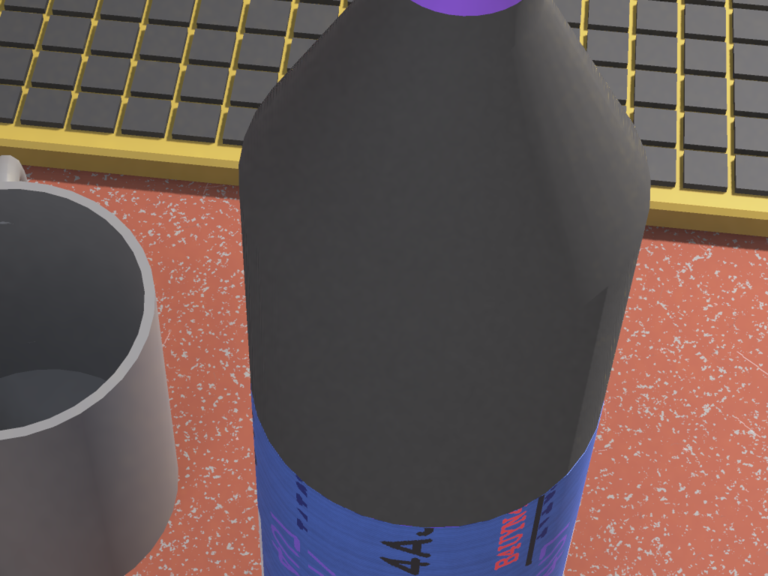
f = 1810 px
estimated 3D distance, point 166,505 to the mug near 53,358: 7.0 centimeters
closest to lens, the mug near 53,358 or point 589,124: point 589,124
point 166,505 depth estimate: 58.8 centimeters
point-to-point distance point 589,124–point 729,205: 31.7 centimeters
